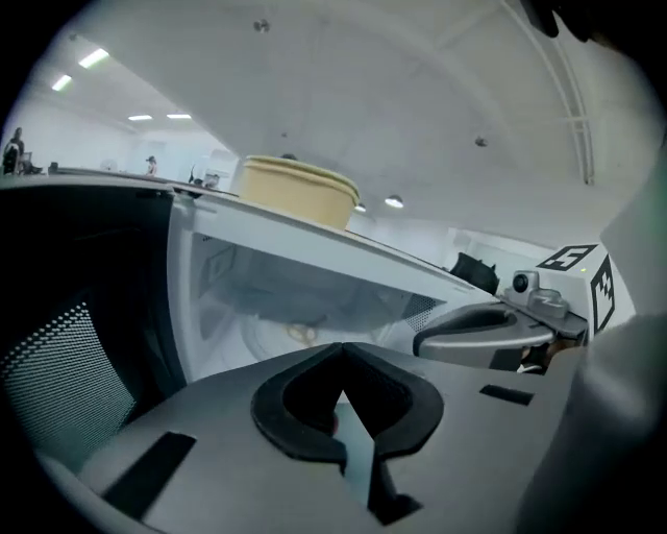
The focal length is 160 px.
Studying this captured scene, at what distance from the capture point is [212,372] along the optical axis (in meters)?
0.143

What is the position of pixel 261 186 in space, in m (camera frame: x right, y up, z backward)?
(-0.092, 0.097, -0.170)

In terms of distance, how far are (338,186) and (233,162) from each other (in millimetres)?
5325

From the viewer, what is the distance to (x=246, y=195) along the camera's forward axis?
178 mm

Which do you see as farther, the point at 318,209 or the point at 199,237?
the point at 318,209

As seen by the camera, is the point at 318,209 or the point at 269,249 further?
the point at 318,209

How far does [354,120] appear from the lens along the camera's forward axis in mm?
2345

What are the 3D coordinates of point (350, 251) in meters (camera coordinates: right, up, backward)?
(0.011, 0.010, -0.120)

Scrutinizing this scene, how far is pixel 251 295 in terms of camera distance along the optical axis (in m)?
0.333

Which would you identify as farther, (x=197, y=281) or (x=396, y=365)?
(x=197, y=281)

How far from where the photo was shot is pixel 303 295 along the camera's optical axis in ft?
1.387

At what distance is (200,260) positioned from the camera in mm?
109

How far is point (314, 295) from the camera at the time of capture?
43.5 centimetres

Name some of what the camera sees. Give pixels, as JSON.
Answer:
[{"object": "round clear glass turntable plate", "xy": [278, 332]}]

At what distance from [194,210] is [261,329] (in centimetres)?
23.4

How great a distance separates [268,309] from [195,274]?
0.232 metres

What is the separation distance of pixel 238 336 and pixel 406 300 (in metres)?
0.287

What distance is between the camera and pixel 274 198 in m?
0.170
